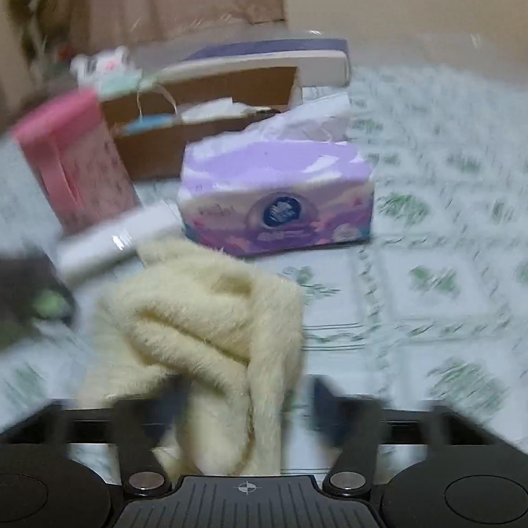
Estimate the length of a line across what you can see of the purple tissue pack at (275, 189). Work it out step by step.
Real size ~ 8.4 cm
Opposite edges: (273, 140), (278, 251)
Apparent size = sqrt((278 - 273)**2 + (251 - 140)**2) = 111 px
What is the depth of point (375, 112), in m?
0.405
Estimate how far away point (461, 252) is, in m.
0.228
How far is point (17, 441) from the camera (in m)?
0.072
